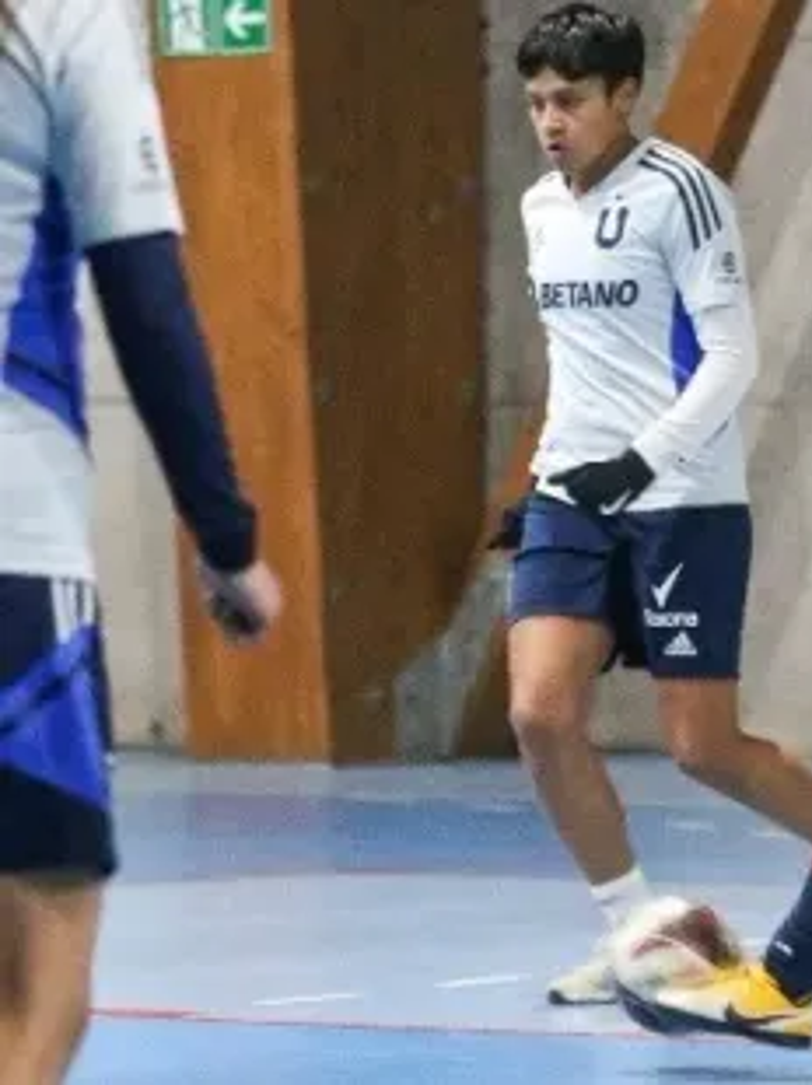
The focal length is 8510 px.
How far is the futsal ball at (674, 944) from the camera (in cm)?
1507.8
